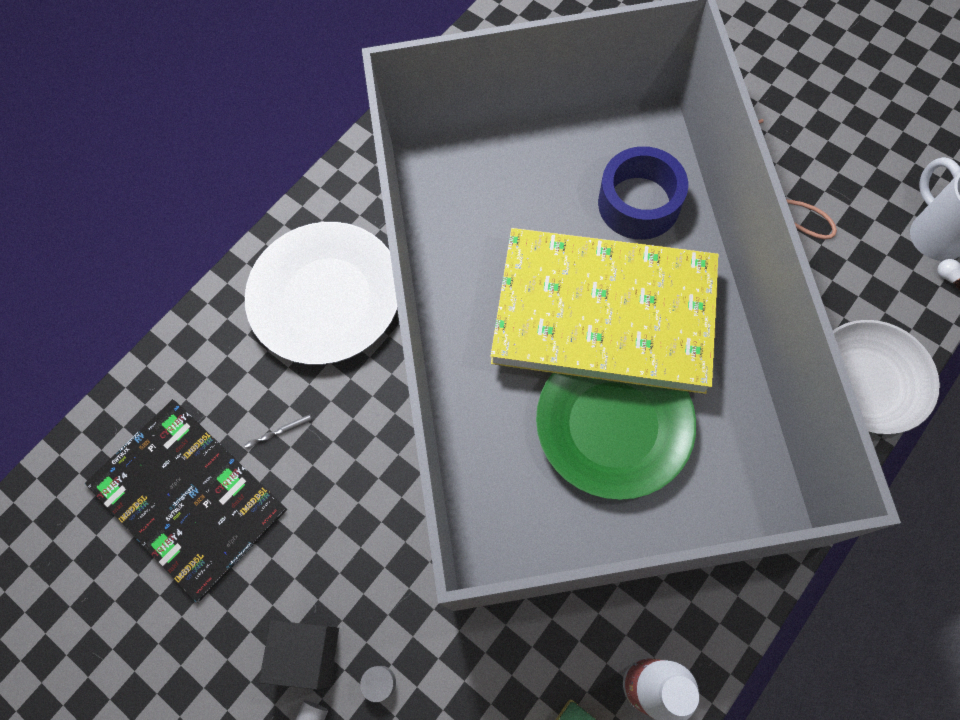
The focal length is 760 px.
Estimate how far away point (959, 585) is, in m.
1.132
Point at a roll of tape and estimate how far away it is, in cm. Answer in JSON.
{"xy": [653, 171], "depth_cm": 95.3}
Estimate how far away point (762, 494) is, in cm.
82.8
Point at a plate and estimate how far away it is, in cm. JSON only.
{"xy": [615, 434], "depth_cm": 85.4}
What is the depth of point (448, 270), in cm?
93.9
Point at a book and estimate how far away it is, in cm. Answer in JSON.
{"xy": [607, 310], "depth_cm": 86.1}
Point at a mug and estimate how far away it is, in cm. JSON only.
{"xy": [939, 216], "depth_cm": 87.0}
